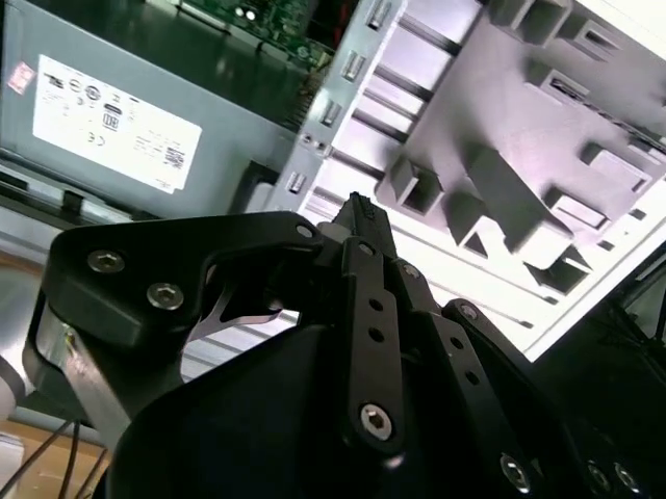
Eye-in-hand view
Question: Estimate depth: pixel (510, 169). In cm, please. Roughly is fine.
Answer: 31

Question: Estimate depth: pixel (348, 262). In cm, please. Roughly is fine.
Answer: 11

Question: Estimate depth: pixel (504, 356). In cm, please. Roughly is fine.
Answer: 11

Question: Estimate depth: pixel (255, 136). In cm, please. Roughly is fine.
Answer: 20

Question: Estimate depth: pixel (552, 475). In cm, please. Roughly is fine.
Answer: 8

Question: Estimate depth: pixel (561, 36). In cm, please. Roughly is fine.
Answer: 30

